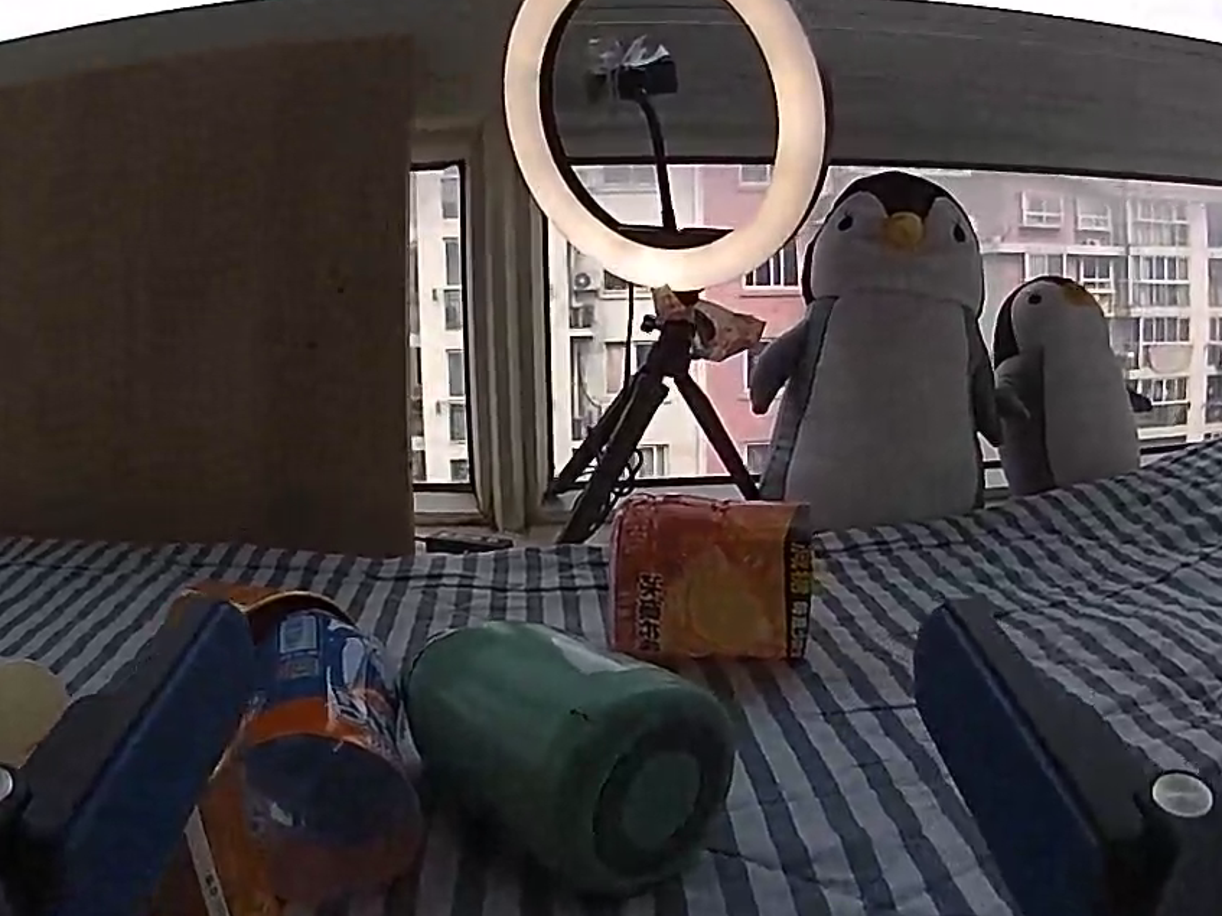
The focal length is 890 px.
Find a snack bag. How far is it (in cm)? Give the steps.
Location: (706, 583)
Edges: (609, 579), (812, 579)
Apparent span = 812 - 609 = 203 px
Real span ≈ 9.6 cm
Distance from the camera = focal length × real span / apparent span = 890 × 9.6 / 203 = 42.1 cm
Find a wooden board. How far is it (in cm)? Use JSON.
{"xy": [143, 294], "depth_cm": 65.2}
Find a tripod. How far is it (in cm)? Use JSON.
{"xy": [665, 165], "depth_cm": 61.3}
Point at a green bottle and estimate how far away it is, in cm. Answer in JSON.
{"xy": [576, 749], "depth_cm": 23.7}
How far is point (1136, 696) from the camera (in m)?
0.32
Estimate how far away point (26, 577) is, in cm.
52.1
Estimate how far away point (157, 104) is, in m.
0.66
